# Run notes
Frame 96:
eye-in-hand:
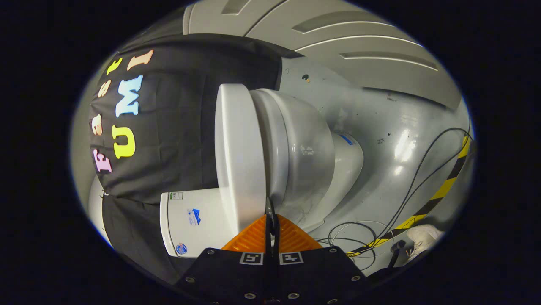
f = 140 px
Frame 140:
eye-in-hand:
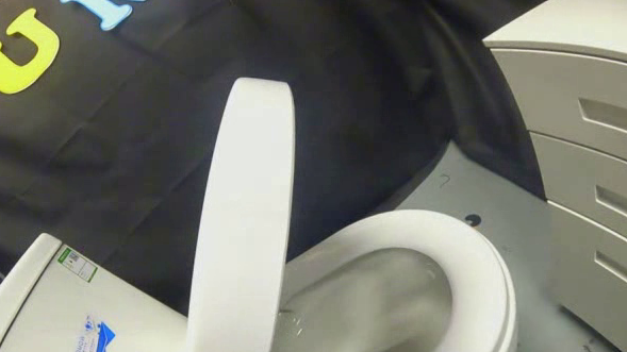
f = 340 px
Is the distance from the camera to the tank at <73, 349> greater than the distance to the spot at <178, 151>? No.
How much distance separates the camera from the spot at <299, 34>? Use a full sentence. The spot at <299, 34> lies at roughly 1027mm from the camera.
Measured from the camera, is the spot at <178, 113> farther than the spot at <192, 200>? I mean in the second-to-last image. Yes.
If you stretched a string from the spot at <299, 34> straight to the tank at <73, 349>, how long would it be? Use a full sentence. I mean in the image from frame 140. In the real scene, the spot at <299, 34> and the tank at <73, 349> are separated by 1098mm, point to point.
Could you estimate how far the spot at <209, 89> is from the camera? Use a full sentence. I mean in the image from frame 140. In camera coordinates, the spot at <209, 89> has a depth of 993mm.
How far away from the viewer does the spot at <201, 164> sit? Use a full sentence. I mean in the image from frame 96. The distance between the lens and the spot at <201, 164> is 1060mm.
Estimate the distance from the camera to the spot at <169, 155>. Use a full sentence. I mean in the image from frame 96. Measured from the camera, the spot at <169, 155> is 875mm away.
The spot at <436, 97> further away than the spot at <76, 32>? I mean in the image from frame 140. Yes.
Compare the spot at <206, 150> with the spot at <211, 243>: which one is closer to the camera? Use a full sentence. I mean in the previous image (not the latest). Looking at the spot at <206, 150> and the spot at <211, 243>, the camera sits closer to the spot at <211, 243>.
